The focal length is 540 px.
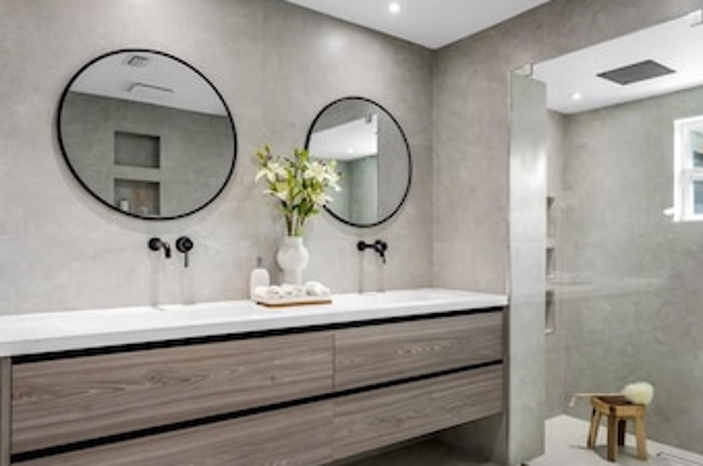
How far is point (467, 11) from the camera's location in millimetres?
3041

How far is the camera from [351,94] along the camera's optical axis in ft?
10.6

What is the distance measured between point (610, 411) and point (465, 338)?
31.2 inches

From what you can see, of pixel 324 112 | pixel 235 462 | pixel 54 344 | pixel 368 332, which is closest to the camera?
pixel 54 344

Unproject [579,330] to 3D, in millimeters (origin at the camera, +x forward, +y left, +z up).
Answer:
(2757, -1217, -515)

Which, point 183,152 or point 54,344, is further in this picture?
point 183,152

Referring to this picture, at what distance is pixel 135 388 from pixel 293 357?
1.95 feet

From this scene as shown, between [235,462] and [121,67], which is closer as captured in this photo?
[235,462]

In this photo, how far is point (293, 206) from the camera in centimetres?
283

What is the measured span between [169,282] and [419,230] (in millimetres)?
1614

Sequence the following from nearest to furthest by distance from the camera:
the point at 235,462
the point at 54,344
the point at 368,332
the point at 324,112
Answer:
the point at 54,344
the point at 235,462
the point at 368,332
the point at 324,112

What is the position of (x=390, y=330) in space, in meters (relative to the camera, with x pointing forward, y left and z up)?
(2.51, -0.19, -0.46)

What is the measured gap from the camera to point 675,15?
2337 millimetres

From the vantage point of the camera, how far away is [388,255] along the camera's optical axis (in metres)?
3.34

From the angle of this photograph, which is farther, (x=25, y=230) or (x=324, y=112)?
(x=324, y=112)

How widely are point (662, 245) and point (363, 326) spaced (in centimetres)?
144

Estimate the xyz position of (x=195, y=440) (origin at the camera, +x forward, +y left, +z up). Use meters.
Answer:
(1.97, 0.55, -0.74)

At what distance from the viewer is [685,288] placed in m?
2.33

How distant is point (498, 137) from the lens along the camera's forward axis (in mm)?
3126

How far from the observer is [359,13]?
10.2 feet

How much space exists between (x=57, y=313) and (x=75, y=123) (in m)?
0.80

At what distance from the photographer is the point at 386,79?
3.40 metres

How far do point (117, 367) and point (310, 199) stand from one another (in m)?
1.29
